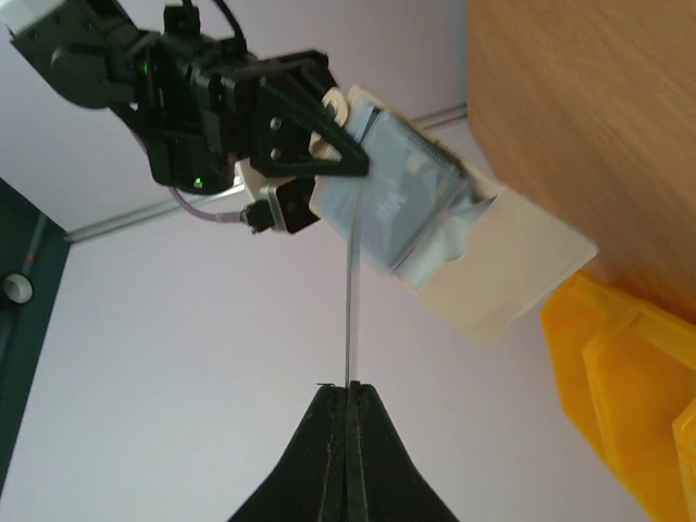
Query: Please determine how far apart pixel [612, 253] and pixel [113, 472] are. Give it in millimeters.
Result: 746 millimeters
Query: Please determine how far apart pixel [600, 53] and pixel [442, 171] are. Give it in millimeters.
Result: 261 millimeters
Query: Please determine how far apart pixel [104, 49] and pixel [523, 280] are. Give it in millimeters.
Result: 316 millimeters
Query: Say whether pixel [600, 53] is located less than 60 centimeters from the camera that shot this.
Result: Yep
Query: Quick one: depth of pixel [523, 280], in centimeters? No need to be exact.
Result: 23 centimeters
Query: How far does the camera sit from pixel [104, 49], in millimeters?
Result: 296 millimeters
